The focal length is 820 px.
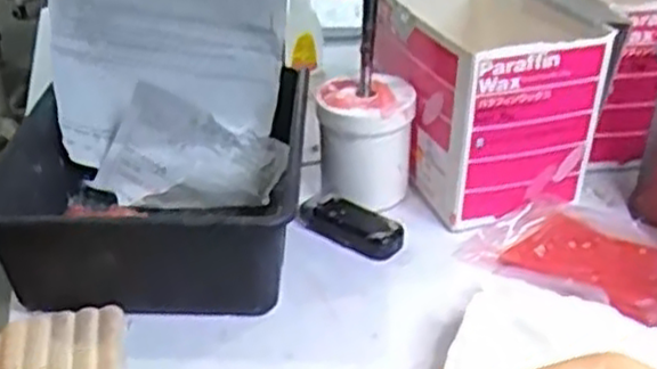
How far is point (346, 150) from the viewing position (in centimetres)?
45.8

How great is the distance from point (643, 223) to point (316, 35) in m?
0.305

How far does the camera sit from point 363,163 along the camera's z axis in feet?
1.527

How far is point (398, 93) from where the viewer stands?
1.542 ft

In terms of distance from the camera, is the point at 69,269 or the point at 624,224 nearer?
the point at 69,269

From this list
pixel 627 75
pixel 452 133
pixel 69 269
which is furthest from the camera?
pixel 627 75

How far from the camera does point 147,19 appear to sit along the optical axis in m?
0.520

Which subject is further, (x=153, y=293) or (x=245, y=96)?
(x=245, y=96)

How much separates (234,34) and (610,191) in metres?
0.247

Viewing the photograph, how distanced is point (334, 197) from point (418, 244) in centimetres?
5.4

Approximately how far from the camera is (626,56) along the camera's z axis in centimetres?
48.4

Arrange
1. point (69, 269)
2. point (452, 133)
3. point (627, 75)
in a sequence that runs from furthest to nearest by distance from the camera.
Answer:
point (627, 75)
point (452, 133)
point (69, 269)

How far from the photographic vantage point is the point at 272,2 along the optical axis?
19.11 inches

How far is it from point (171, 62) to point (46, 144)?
3.69 inches

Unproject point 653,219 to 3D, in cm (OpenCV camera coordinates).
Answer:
(17.9, 2.0, 46.9)

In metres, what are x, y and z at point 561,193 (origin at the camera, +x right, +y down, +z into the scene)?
(0.132, 0.005, 0.479)

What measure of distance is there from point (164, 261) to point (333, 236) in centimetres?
10.9

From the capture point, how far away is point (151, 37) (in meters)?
0.518

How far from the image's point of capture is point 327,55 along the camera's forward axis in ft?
2.209

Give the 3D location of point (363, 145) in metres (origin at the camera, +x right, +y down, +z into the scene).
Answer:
(0.019, -0.022, 0.458)

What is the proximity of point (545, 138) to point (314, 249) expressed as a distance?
139mm

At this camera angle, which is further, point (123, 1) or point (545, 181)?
point (123, 1)

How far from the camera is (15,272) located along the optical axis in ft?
1.291
